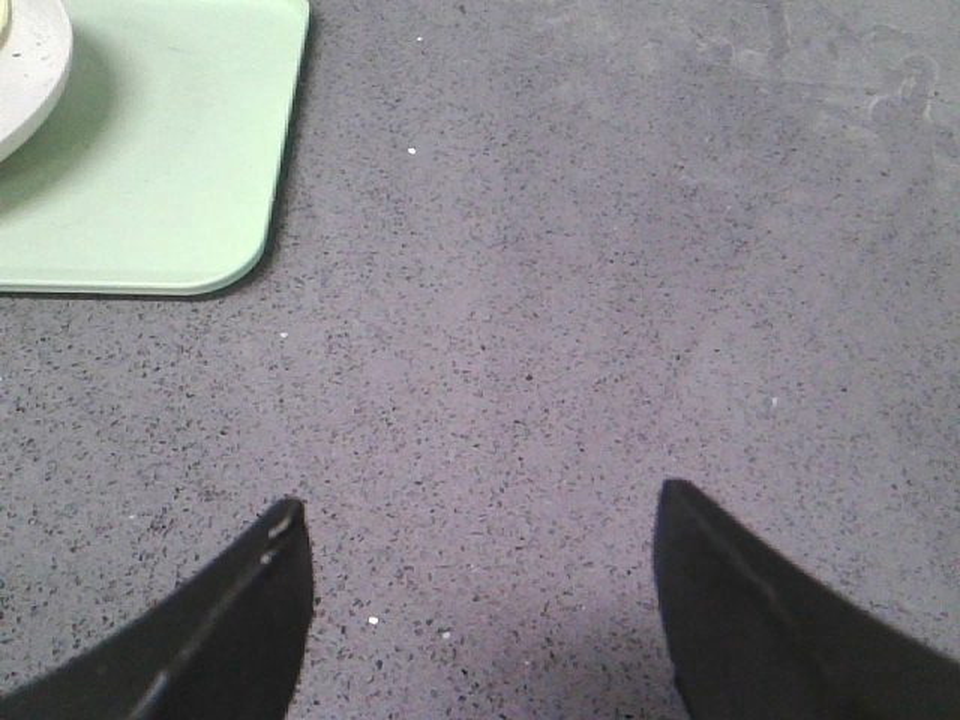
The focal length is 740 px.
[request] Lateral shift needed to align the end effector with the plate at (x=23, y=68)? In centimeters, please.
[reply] left by 25.3 centimeters
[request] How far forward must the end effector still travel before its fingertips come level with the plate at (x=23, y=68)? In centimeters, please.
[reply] ~33.4 centimeters
